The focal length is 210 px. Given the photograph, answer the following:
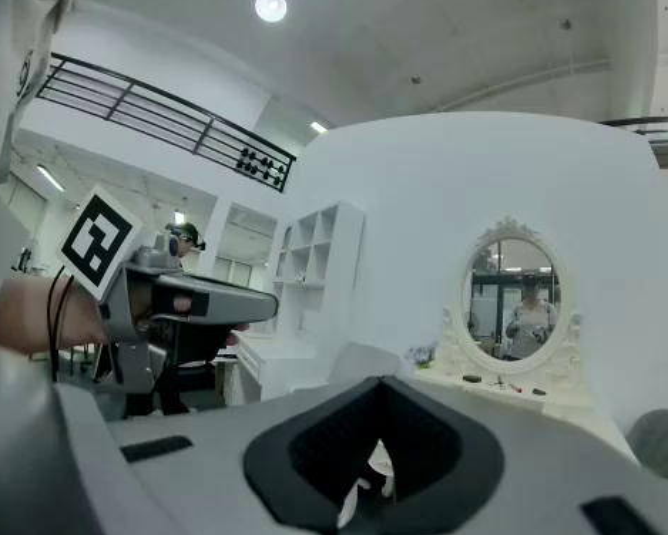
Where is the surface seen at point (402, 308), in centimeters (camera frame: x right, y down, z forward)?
(41.0, 24.8, 124.4)

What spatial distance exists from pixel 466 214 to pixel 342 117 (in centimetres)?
486.6

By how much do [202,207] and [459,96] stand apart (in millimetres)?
5626

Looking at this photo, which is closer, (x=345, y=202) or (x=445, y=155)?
(x=445, y=155)

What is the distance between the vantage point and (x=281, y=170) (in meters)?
3.917

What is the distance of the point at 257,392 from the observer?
1326mm

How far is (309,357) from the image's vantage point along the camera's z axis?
54.21 inches

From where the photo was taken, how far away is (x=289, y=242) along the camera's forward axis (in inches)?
85.58

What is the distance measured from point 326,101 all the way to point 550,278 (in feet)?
18.259

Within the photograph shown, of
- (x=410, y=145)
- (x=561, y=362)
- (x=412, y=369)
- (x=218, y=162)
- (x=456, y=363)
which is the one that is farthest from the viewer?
(x=218, y=162)

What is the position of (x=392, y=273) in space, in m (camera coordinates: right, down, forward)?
(0.382, 0.041, 1.380)

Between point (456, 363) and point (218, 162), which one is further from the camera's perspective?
point (218, 162)

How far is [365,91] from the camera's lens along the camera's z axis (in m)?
4.441

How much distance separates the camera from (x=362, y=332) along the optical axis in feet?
4.767

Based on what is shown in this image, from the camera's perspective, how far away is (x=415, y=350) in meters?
1.014

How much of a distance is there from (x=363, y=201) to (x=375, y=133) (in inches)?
35.26

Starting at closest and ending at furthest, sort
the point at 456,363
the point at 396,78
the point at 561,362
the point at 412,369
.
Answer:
the point at 561,362 < the point at 456,363 < the point at 412,369 < the point at 396,78

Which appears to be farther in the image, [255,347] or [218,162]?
[218,162]

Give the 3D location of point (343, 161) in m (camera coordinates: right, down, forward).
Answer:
(0.086, -1.242, 2.401)

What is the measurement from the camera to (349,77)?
4134mm

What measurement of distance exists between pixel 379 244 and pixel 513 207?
919 mm

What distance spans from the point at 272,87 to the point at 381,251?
16.792 ft

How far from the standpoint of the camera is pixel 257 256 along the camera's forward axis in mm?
4611
